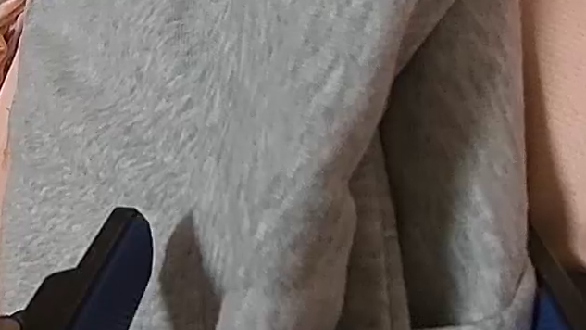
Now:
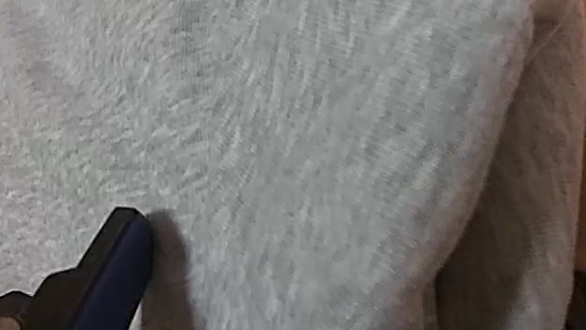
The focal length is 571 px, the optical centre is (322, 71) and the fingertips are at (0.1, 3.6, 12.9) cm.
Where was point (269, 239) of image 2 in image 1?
[242, 169]
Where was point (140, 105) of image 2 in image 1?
[146, 90]
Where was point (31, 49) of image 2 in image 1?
[57, 62]
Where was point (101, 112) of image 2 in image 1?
[117, 103]
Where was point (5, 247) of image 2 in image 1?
[39, 239]
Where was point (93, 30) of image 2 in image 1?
[106, 34]
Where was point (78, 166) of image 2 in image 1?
[98, 151]
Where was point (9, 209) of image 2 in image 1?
[43, 205]
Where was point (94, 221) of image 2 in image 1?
[112, 199]
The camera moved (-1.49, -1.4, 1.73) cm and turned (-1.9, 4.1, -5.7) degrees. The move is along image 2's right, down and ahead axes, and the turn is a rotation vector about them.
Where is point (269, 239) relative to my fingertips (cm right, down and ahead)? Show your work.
Same point in image 1: (242, 169)
Lens distortion: small
Corrected for the turn = (242, 169) rotated by (1.9, -4.1, 5.7) degrees = (192, 140)
Parallax in y = 140 - 239 = -99 px
Pixels from centre = 140 - 71 = 69 px
Depth = (focal length * move down - pixels from centre * move ahead) / parallax = (571 * (-1.4) - 69 * 1.73) / (-99) = (-799.4 - 119.37) / (-99) = -918.77 / (-99) = 9.3 cm
Right of the camera = (x - centre x) * depth / focal length = (269 - 322) * 9.3 / 571 = -0.9 cm
Down from the camera = (y - centre y) * depth / focal length = (239 - 71) * 9.3 / 571 = 2.7 cm
Offset = (right, down, depth) - fingertips = (-0.9, 2.7, 9.3) - (0.1, 3.6, 12.9) = (-1.0, -0.9, -3.6) cm
Between the fingers? maybe
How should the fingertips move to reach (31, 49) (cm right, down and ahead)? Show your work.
Same point in image 1: (57, 62)
Lens distortion: large, but it has little effect on this depth
Corrected for the turn = (57, 62) rotated by (1.9, -4.1, 5.7) degrees = (8, 13)
Parallax in y = 13 - 49 = -36 px
Pixels from centre = 13 - 71 = -58 px
Depth = (focal length * move down - pixels from centre * move ahead) / parallax = (571 * (-1.4) - (-58) * 1.73) / (-36) = (-799.4 - (-100.34)) / (-36) = -699.06 / (-36) = 19.4 cm
Right of the camera ~ -10.9 cm
Down from the camera ~ -0.8 cm
Offset = (right, down, depth) - fingertips = (-10.9, -0.8, 19.4) - (0.1, 3.6, 12.9) = (-11.0, -4.4, 6.5) cm
Between the fingers? no
